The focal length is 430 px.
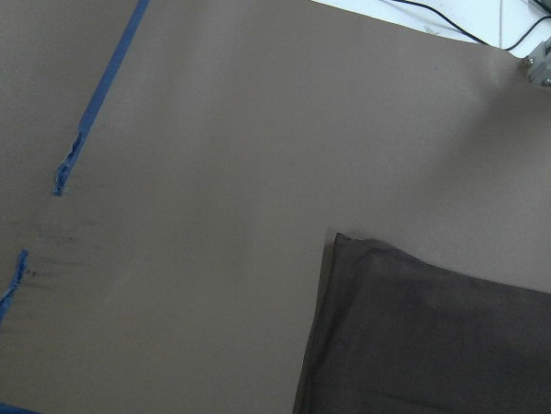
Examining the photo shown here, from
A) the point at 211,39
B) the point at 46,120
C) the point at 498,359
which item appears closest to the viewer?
the point at 498,359

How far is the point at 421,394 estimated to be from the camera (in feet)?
0.970

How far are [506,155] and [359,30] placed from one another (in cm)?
17.8

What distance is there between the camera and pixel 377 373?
0.296 metres

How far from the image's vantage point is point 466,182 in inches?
14.47

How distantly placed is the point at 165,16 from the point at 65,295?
0.258 m

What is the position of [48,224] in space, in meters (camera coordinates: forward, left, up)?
(0.305, 0.164, -0.012)

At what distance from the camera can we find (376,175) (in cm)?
35.8

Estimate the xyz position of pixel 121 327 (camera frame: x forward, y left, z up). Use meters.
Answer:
(0.286, 0.104, -0.081)

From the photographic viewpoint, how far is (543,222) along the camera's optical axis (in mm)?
364

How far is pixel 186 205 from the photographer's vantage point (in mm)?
325

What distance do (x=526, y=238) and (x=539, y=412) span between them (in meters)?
0.133

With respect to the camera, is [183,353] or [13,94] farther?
[13,94]

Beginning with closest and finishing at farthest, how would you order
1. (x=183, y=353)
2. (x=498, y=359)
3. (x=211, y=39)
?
(x=183, y=353), (x=498, y=359), (x=211, y=39)

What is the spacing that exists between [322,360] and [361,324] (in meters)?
0.038

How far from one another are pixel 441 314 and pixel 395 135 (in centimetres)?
15.4

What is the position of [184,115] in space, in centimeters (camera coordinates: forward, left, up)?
(35.4, 7.6, 7.6)

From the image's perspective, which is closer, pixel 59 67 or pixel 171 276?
pixel 171 276

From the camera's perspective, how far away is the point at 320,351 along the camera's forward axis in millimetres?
296

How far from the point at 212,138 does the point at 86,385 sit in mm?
201

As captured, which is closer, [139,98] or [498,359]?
[498,359]

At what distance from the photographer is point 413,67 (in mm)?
407

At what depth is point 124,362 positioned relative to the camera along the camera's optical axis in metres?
0.278
